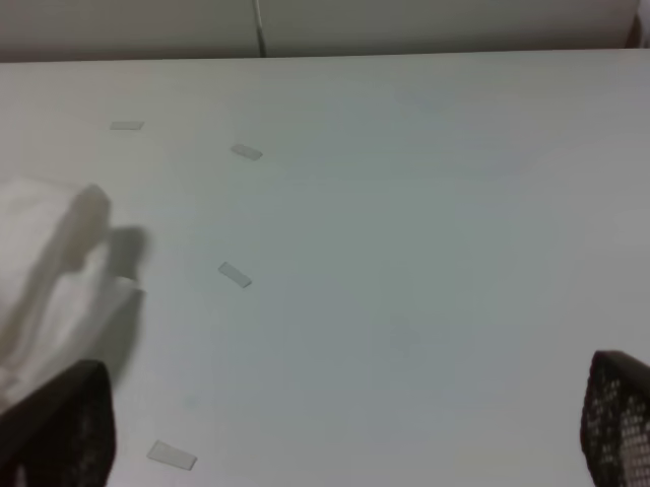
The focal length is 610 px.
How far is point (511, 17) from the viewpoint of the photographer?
629 millimetres

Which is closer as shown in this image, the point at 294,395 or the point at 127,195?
the point at 294,395

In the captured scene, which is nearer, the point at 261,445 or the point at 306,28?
the point at 261,445

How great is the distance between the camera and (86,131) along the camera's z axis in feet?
1.85

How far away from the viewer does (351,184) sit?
0.49 metres

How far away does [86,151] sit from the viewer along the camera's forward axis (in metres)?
0.54

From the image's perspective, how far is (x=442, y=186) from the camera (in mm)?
482

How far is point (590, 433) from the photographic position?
11.9cm

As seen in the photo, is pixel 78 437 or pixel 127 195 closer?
pixel 78 437

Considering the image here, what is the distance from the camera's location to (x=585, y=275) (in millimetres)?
409

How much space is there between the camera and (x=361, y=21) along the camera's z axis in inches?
25.00

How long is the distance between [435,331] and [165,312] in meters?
0.18

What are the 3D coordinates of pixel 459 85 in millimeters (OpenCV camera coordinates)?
(128, -152, 577)

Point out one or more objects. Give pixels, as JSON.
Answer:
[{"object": "shirt", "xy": [40, 275]}]

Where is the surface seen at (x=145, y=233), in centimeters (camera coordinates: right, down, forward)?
(-13.4, -1.0, 46.5)

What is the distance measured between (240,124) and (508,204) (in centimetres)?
24.8

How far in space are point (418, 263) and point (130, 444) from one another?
21.7 cm

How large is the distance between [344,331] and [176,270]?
0.13m
